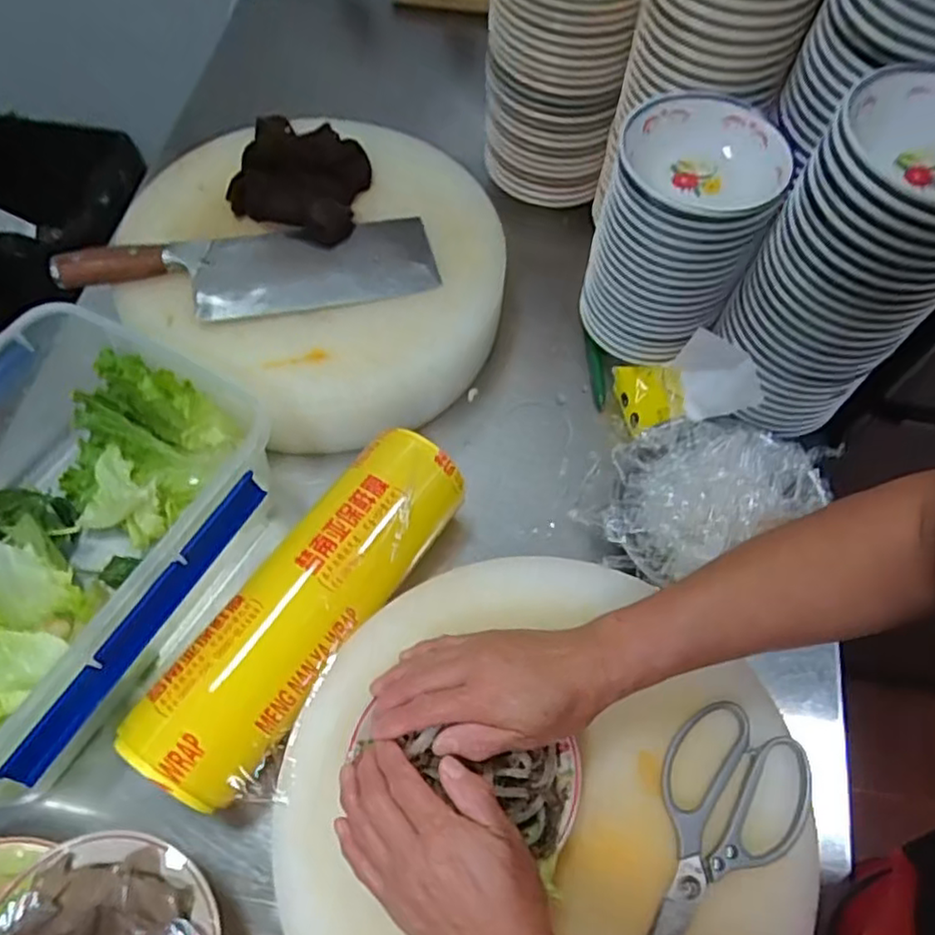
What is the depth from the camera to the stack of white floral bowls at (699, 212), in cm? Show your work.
Opposite edges: (721, 96), (639, 365)
Real span parallel to the image plane ≈ 25.4 cm
Span in pixels = √((721 − 639)² + (365 − 96)²) = 281 px
Focal length ≈ 670 px
Depth = focal length × real span / span in pixels = 670 × 25.4 / 281 = 60.6 cm
